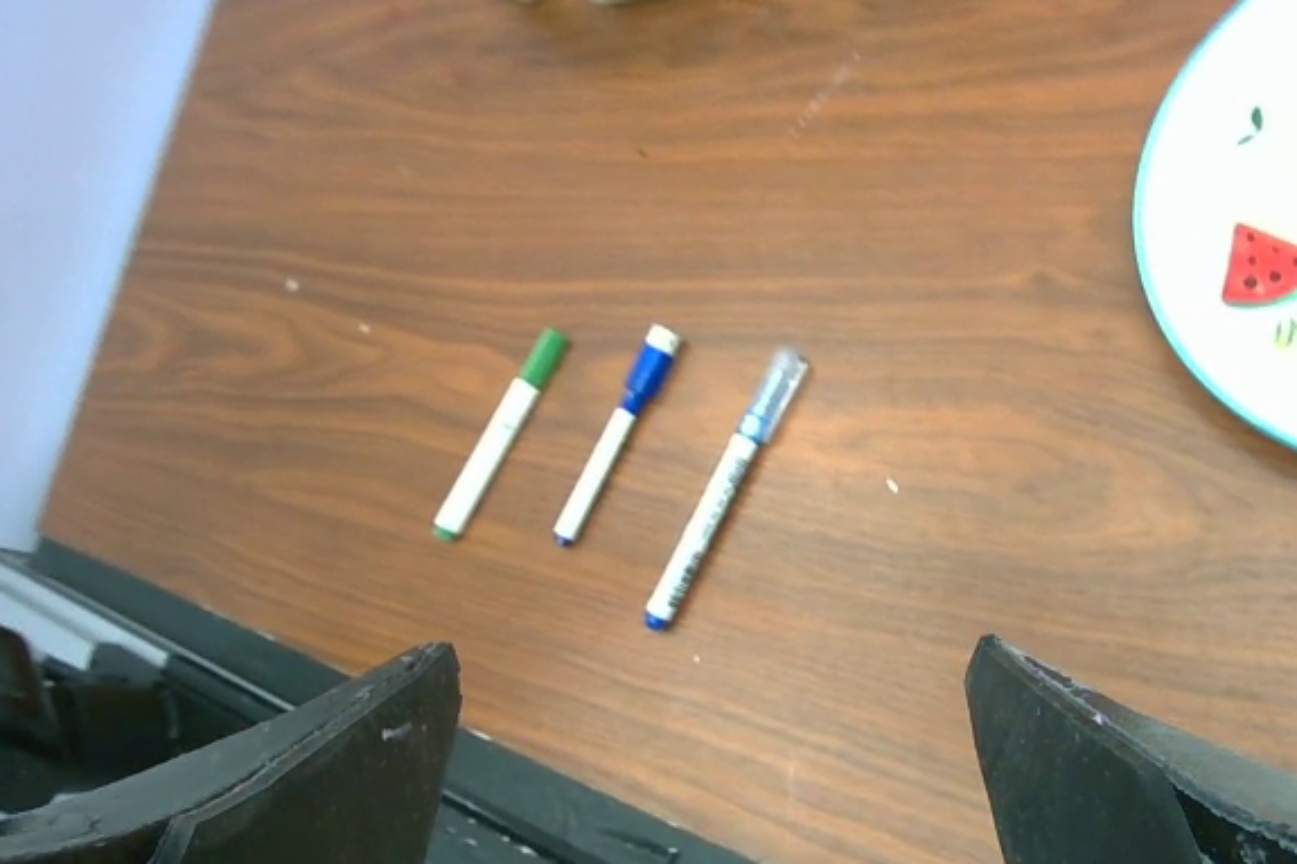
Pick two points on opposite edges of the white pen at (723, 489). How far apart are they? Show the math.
True size ~ 13.4 cm
Opposite edges: (652, 625), (796, 352)
Size in the image = sqrt((796 - 652)**2 + (625 - 352)**2) = 309 px
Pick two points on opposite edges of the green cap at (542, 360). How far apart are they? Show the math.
True size ~ 3.0 cm
Opposite edges: (530, 382), (559, 331)
Size in the image = sqrt((559 - 530)**2 + (382 - 331)**2) = 59 px
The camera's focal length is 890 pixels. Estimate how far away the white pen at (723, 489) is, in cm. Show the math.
Depth = focal length * true size / size in the image = 890 * 13.4 / 309 = 38.6 cm
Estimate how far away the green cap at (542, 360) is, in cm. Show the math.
Depth = focal length * true size / size in the image = 890 * 3.0 / 59 = 45.3 cm
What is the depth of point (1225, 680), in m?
0.292
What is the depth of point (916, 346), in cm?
36.5
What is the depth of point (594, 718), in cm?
40.6
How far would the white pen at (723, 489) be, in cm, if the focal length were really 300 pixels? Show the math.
Depth = focal length * true size / size in the image = 300 * 13.4 / 309 = 13.0 cm
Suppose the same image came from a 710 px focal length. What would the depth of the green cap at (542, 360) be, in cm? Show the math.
Depth = focal length * true size / size in the image = 710 * 3.0 / 59 = 36.1 cm
